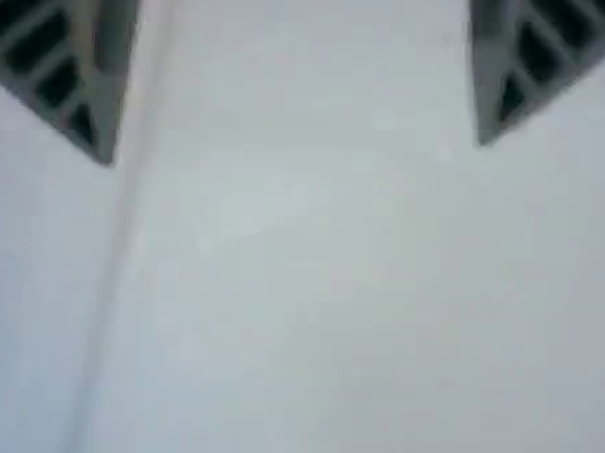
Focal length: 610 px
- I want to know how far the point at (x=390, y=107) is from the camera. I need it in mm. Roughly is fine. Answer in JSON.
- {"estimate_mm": 166}
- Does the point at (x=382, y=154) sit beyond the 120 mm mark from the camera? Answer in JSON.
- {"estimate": true}
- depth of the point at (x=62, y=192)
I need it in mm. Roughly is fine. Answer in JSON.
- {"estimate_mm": 165}
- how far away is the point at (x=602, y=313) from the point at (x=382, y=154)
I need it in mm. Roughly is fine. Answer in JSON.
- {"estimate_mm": 76}
